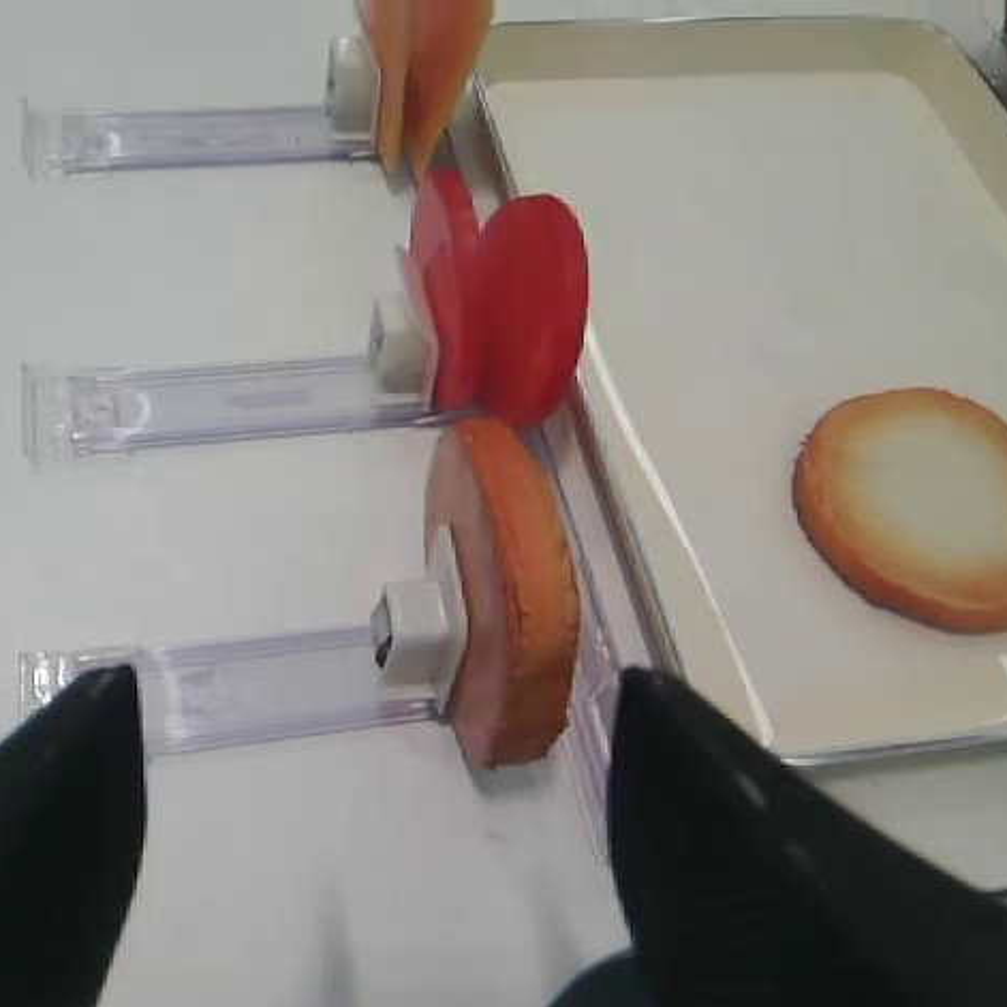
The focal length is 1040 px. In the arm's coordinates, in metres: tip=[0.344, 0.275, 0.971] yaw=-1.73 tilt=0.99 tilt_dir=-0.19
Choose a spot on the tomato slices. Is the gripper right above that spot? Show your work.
Tomato slices: pixel (499, 302)
Going straight down, the gripper lands at: (339, 1000)
Gap right in the image: about 0.050 m
Gap up in the image: about 0.200 m
Image right, in the arm's axes = (cos(yaw), sin(yaw)) = (cos(-1.73), sin(-1.73)) = (-0.159, -0.987)
Image up, in the arm's axes = (-sin(yaw), cos(yaw)) = (0.987, -0.159)
Move = gap right * image right + gap up * image up = 0.050 * (-0.159, -0.987) + 0.200 * (0.987, -0.159) = (0.189, -0.081) m
New position = tip + move = (0.344, 0.275) + (0.189, -0.081) = (0.533, 0.194) m
Distance to move = sqrt(0.189^2 + (-0.081)^2) = 0.206 m
Lined up (within 0.02 m)? 0.206 >= 0.02, so no
